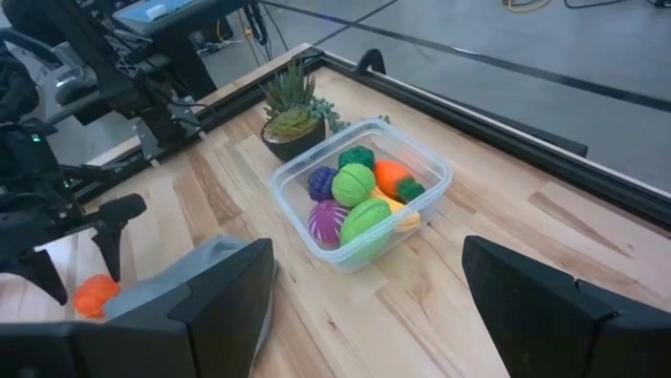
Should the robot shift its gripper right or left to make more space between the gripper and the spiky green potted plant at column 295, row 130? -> Right
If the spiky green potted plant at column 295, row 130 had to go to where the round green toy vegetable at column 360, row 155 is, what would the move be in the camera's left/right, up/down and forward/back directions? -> Right by 8.9 cm, then down by 4.2 cm, then back by 5.6 cm
